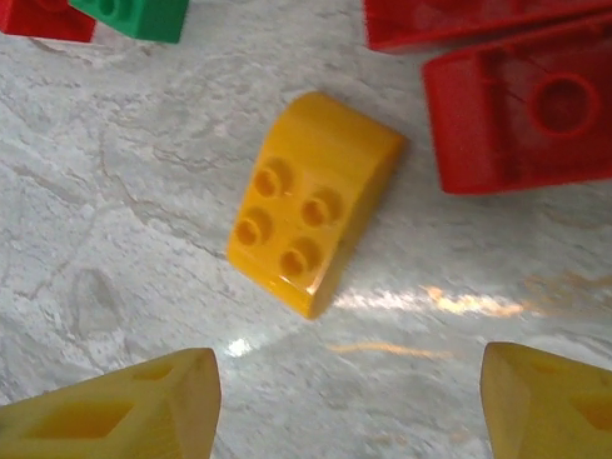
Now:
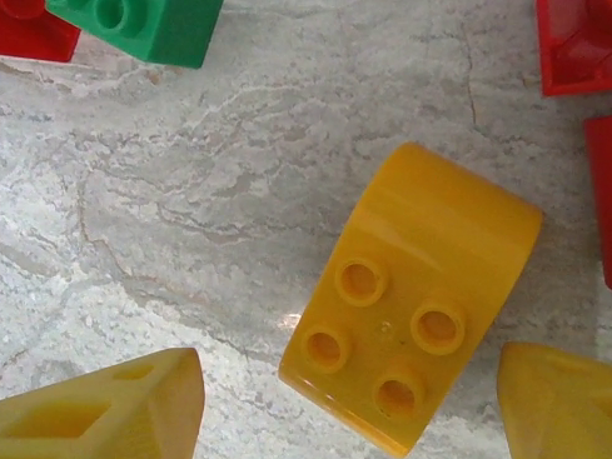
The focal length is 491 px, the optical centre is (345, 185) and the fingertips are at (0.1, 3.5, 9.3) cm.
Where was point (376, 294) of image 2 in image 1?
[278, 192]
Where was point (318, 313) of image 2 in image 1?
[245, 210]
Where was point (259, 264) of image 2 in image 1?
[222, 187]
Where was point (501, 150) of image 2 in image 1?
[377, 94]
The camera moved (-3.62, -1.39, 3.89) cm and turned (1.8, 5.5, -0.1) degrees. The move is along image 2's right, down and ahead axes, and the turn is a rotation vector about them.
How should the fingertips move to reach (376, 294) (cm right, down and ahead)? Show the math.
In image 1: (278, 192)
Lens distortion: small
With the camera's turn undone = (278, 192) rotated by (-1.8, -5.5, 0.1) degrees = (229, 208)
Parallax in x = 229 - 376 = -147 px
Pixels from centre = 229 - 345 = -116 px
Depth = (focal length * move right - pixels from centre * move ahead) / parallax = (491 * (-3.62) - (-116) * 3.89) / (-147) = (-1777.42 - (-451.24)) / (-147) = -1326.18 / (-147) = 9.0 cm
Right of the camera = (x - centre x) * depth / focal length = (376 - 345) * 9.0 / 491 = 0.6 cm
Down from the camera = (y - centre y) * depth / focal length = (294 - 185) * 9.0 / 491 = 2.0 cm
Offset = (right, down, depth) - fingertips = (0.6, 2.0, 9.0) - (0.1, 3.5, 9.3) = (0.5, -1.5, -0.3) cm
Would closing now pinch that exact spot? maybe
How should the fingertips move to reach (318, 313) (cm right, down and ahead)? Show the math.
In image 1: (245, 210)
Lens distortion: small
With the camera's turn undone = (245, 210) rotated by (-1.8, -5.5, 0.1) degrees = (194, 226)
Parallax in x = 194 - 318 = -124 px
Pixels from centre = 194 - 345 = -151 px
Depth = (focal length * move right - pixels from centre * move ahead) / parallax = (491 * (-3.62) - (-151) * 3.89) / (-124) = (-1777.42 - (-587.39)) / (-124) = -1190.03 / (-124) = 9.6 cm
Right of the camera = (x - centre x) * depth / focal length = (318 - 345) * 9.6 / 491 = -0.5 cm
Down from the camera = (y - centre y) * depth / focal length = (313 - 185) * 9.6 / 491 = 2.5 cm
Offset = (right, down, depth) - fingertips = (-0.5, 2.5, 9.6) - (0.1, 3.5, 9.3) = (-0.6, -1.0, 0.3) cm
Would closing now pinch that exact spot? maybe
